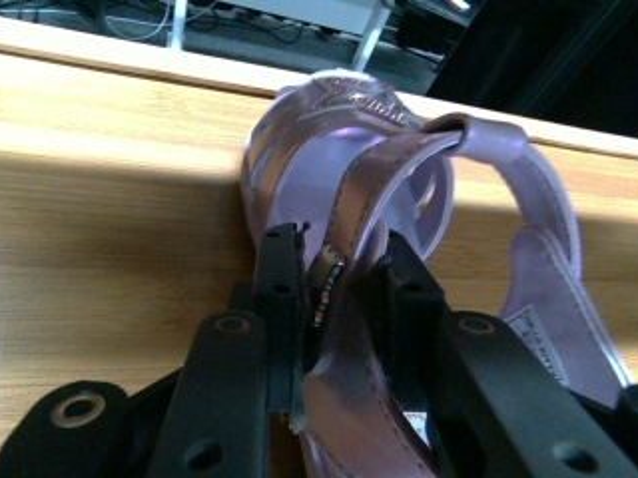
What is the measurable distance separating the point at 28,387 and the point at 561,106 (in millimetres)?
1498

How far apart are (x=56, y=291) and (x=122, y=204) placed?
0.124ft

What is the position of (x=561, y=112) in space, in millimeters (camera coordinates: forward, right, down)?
(1309, 707, -371)

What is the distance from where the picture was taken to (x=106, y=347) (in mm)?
113

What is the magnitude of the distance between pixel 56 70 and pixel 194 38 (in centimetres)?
181.5

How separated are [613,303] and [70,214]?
231 mm

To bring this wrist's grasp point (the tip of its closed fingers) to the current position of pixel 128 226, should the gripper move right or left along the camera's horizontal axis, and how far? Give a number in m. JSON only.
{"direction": "left", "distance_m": 0.065}

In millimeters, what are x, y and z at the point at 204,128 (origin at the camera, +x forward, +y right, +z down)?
(181, -49, -47)

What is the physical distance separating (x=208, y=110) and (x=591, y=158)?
25.4 centimetres

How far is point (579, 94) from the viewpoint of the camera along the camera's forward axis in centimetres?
126.2

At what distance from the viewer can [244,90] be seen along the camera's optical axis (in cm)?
20.7

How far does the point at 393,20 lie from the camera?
83.13 inches

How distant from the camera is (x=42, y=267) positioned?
4.70 inches

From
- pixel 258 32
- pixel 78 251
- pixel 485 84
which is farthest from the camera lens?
pixel 258 32

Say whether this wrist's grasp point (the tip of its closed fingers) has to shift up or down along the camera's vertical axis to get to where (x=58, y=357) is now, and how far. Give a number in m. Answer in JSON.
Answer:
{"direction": "down", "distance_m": 0.023}

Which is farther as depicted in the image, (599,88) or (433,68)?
(433,68)

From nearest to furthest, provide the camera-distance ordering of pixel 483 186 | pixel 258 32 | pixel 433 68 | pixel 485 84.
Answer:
pixel 483 186 → pixel 485 84 → pixel 258 32 → pixel 433 68

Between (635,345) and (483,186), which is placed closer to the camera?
(635,345)

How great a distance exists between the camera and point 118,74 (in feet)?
0.598

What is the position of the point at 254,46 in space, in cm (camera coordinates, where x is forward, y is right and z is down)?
(189.4, -28.9, -85.1)

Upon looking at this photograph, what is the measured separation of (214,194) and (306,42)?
2.136m

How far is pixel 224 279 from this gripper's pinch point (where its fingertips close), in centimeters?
4.2

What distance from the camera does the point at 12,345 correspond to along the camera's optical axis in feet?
0.343

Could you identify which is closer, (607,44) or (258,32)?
(607,44)

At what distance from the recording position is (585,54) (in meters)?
1.208

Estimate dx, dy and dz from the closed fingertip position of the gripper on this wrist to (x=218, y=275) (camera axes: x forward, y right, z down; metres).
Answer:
(0.025, -0.035, 0.004)

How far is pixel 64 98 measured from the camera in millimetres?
162
